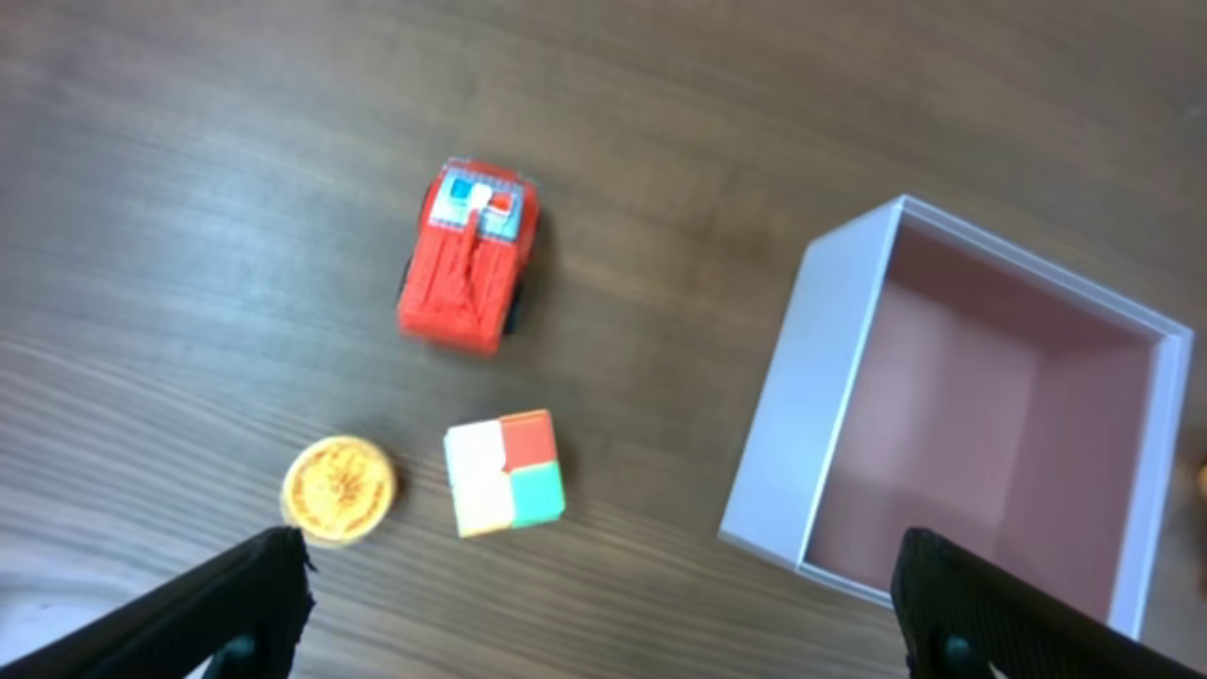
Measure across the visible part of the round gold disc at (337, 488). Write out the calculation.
Actual span ≈ 5.1 cm
Edge pixels: (298, 455), (377, 522)
Apparent span = √((377 - 298)² + (522 - 455)²) = 104 px
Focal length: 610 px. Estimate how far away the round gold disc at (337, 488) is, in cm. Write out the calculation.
Depth = focal length · actual span / apparent span = 610 · 5.1 / 104 = 29.9 cm
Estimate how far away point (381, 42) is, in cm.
35.7
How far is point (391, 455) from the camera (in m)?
0.331
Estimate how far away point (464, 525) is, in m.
0.292
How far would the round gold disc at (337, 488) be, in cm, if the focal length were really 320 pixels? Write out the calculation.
Depth = focal length · actual span / apparent span = 320 · 5.1 / 104 = 15.7 cm
